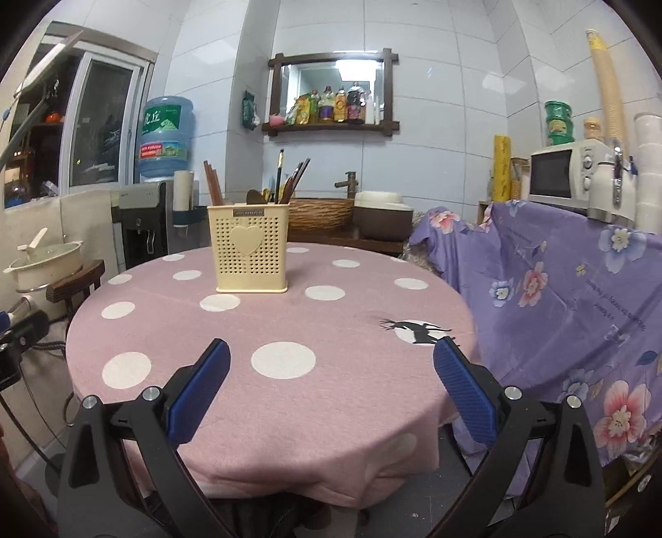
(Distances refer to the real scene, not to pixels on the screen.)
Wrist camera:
Operator: what is distance between the spot at 255,264 and the spot at 432,158
Robot: 123.1 centimetres.
Operator: Measure the straight-line distance from the spot at 284,147 to the spot at 340,456.
Robot: 150.8 centimetres.
Operator: Distance of the spot at 432,158 from the lens?
Robot: 124.6 centimetres.
Operator: Taking 88 centimetres as the threshold, is the spot at 255,264 beyond it from the camera? (yes/no)
Robot: No.
Operator: What is the distance between the camera and the spot at 449,320?
Robot: 36.2 centimetres.
Operator: Please estimate how far the spot at 449,320 lies from the spot at 478,268.
Robot: 64.8 centimetres.
Operator: Distance of the spot at 158,311 from the lens?
Robot: 33.9 centimetres.
